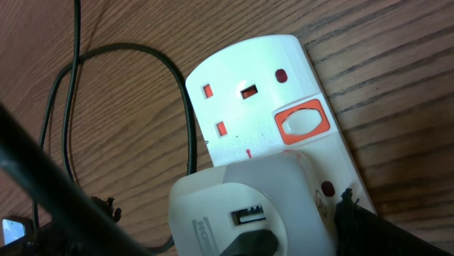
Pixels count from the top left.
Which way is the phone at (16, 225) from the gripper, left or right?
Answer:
With the gripper as reference, the phone at (16, 225) sits to the left.
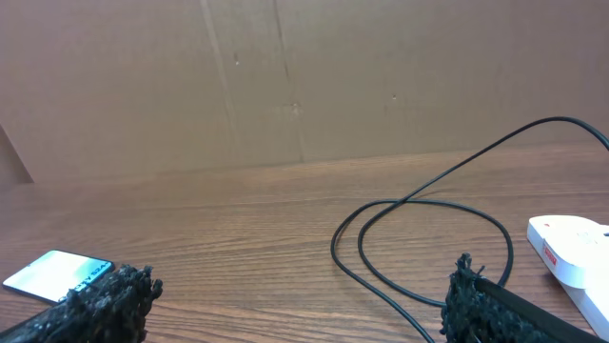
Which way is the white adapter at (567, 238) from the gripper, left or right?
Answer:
With the gripper as reference, the white adapter at (567, 238) sits to the right.
